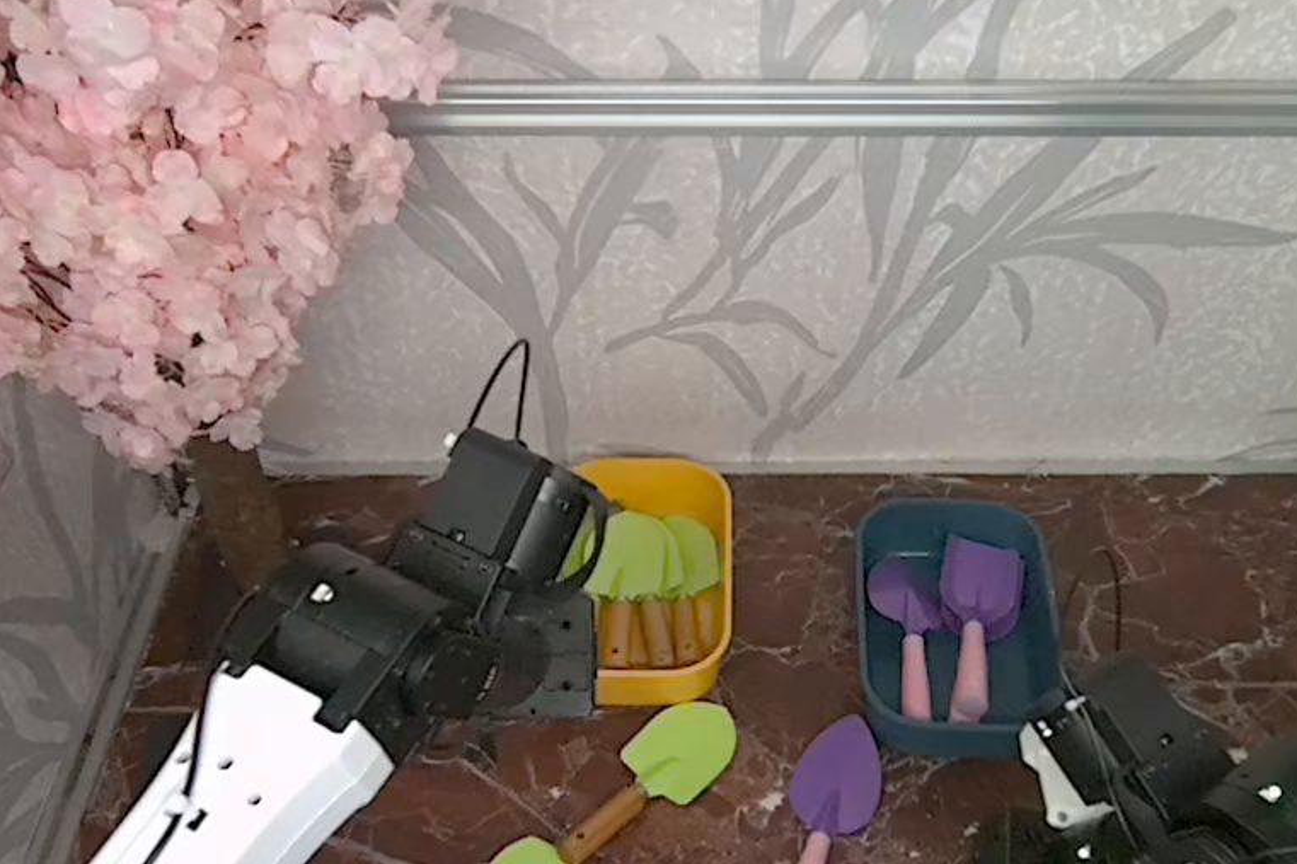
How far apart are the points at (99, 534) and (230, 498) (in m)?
0.219
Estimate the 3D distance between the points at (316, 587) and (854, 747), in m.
0.615
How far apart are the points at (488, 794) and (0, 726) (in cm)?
39.4
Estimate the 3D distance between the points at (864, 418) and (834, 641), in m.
0.254
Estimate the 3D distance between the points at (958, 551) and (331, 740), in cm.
76.7
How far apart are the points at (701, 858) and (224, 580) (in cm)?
48.5
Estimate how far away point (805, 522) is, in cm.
120.0
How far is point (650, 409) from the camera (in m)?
1.226
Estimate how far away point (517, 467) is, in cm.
53.7
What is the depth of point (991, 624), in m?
1.091
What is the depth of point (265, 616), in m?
0.484
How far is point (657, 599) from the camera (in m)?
1.113
